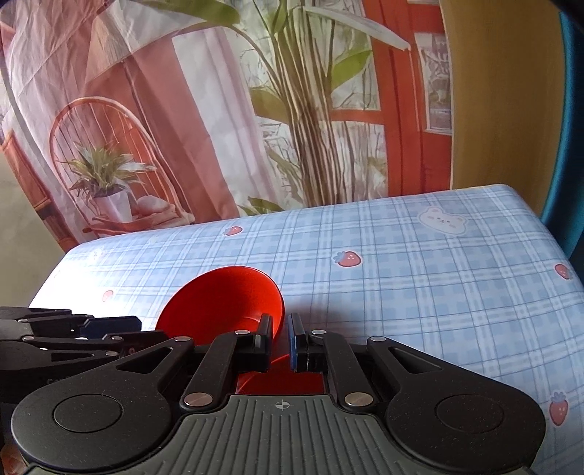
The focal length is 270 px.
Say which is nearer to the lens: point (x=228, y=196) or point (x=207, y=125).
point (x=207, y=125)

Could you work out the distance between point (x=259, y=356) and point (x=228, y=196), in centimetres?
46.3 cm

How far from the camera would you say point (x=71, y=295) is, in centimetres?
40.5 cm

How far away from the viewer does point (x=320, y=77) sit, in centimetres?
32.2 cm

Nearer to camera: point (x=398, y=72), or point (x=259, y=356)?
point (x=259, y=356)

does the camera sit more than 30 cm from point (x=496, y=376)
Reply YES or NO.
NO

